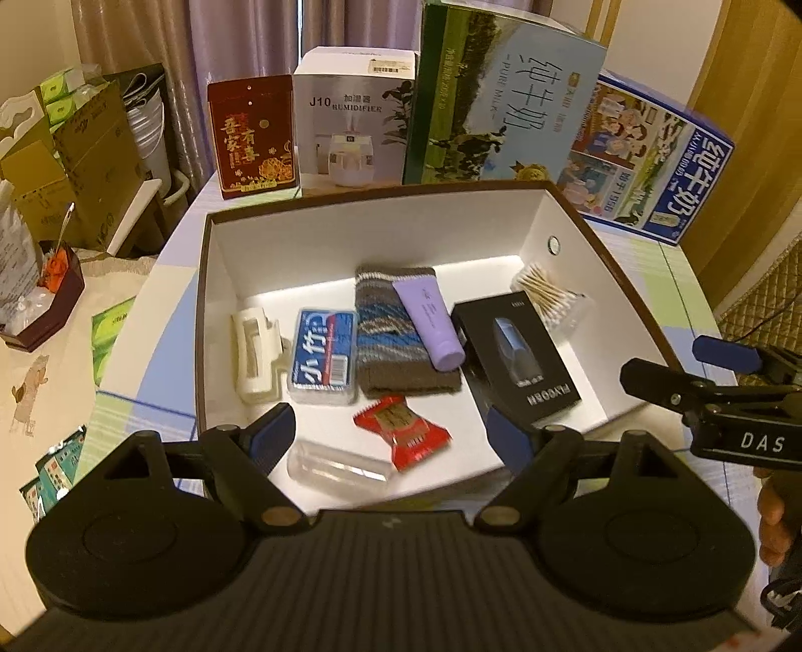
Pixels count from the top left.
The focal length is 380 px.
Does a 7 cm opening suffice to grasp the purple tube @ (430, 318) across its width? Yes
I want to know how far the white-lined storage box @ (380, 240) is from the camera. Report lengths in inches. Around 14.5 in
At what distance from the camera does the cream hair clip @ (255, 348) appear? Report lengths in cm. Around 31.8 cm
